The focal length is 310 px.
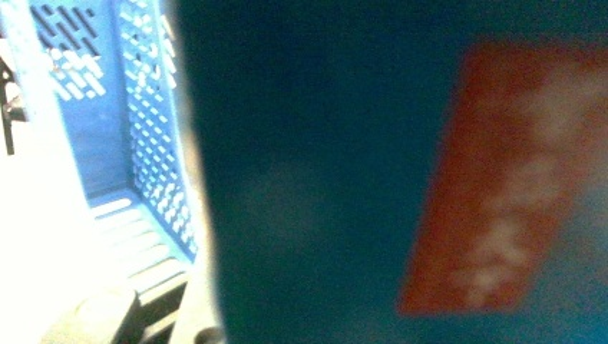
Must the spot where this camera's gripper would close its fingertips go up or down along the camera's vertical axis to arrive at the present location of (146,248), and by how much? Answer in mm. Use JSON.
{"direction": "down", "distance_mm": 78}

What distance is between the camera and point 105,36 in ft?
0.994

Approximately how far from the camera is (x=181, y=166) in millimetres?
298

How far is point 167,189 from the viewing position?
336 millimetres

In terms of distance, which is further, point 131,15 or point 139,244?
point 139,244

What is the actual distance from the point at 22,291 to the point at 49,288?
0.019 meters

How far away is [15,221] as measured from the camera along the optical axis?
339 mm

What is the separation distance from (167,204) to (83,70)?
15.8 cm

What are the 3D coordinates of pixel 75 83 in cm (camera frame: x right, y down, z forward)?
(-23.1, -8.9, 31.1)

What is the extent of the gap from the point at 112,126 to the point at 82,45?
0.092 metres

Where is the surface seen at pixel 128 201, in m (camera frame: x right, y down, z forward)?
(-0.225, 0.037, 0.396)

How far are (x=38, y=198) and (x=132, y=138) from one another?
0.460 ft

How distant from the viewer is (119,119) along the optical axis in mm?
355

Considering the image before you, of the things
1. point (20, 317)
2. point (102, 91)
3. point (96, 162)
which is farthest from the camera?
point (96, 162)

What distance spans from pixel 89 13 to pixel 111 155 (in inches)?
6.20

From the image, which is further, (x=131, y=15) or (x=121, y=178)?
(x=121, y=178)

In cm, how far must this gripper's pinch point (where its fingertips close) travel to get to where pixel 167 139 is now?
24.1

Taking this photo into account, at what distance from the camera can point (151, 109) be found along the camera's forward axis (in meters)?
0.308

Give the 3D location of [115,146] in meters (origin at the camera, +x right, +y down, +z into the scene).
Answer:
(-0.227, -0.030, 0.371)

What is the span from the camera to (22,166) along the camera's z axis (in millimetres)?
407

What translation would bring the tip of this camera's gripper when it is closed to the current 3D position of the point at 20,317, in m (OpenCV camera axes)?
(-0.253, 0.117, 0.152)

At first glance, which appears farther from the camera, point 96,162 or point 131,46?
point 96,162

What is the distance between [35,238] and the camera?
328 millimetres

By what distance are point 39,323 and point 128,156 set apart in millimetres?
191

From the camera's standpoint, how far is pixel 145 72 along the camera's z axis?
29.3 cm

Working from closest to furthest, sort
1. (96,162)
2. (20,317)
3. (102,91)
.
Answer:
(20,317), (102,91), (96,162)
